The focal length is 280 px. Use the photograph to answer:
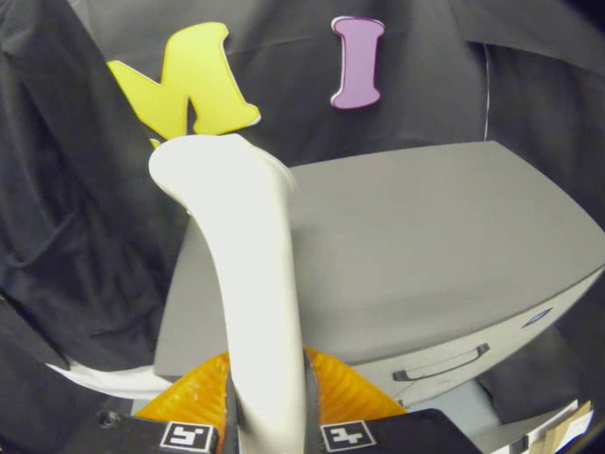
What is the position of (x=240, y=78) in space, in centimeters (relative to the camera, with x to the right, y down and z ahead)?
(-12.9, -38.5, 53.6)

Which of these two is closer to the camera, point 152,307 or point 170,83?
point 152,307

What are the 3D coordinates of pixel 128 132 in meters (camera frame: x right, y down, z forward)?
(-0.181, -0.119, 0.242)

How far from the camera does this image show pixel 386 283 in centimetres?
21.7

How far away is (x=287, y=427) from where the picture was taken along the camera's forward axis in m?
0.085

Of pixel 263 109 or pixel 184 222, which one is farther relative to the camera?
pixel 263 109

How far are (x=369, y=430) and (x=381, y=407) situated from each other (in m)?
0.022

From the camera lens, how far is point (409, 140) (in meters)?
0.722

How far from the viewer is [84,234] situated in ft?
0.657

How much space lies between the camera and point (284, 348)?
0.354ft

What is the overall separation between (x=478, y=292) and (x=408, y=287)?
6.3 centimetres

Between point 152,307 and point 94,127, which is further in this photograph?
point 152,307

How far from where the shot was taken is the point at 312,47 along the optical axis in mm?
523

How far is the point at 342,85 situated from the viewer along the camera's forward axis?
609 mm

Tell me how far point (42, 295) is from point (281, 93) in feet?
2.095

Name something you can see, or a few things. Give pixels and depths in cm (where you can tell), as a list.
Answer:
- white garment steamer (254, 286): 11.9 cm
- dark garment (31, 208)
- grey cabinet (424, 260): 22.7 cm

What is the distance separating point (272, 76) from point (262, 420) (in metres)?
0.675

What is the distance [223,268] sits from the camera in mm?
127
